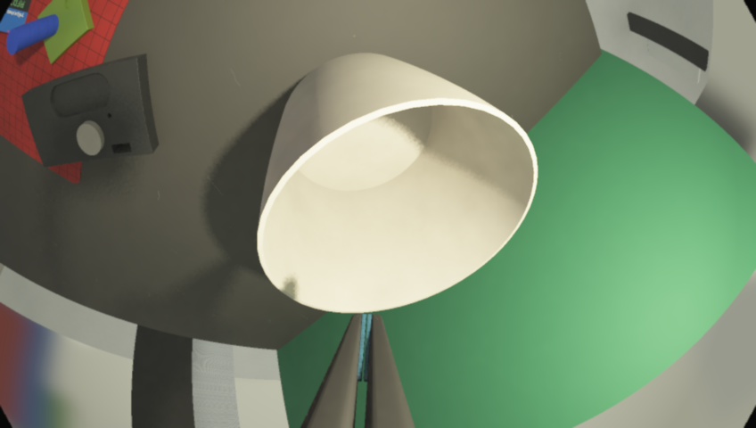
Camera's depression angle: 42 deg
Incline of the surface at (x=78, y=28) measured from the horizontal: 1 deg
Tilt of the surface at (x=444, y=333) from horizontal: 90 deg
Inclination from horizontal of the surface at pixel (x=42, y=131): 0 deg
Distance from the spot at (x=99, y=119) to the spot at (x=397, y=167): 15 inches
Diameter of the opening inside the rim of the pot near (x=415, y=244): 8 inches
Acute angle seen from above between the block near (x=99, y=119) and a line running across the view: 14 deg
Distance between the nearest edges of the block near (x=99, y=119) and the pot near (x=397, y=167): 6 inches
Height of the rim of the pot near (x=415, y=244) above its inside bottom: 7 inches
